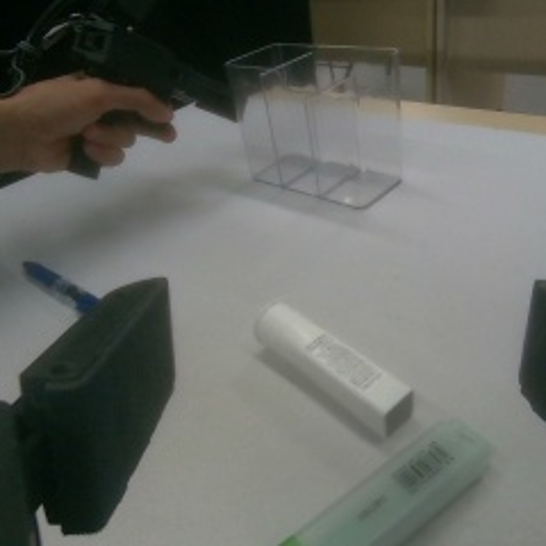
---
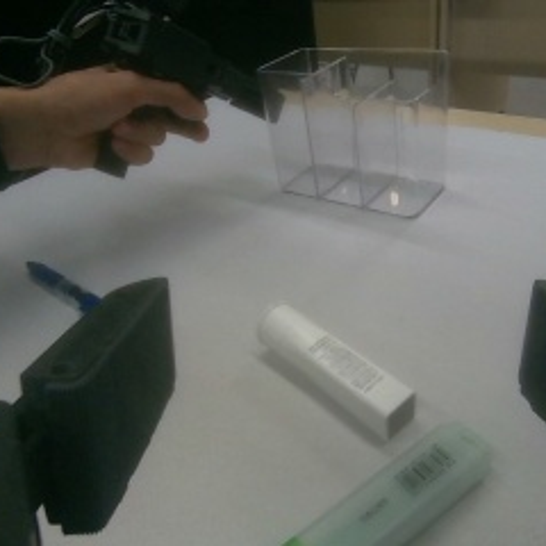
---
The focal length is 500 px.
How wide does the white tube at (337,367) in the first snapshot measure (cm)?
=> Around 2.3 centimeters, I'd say.
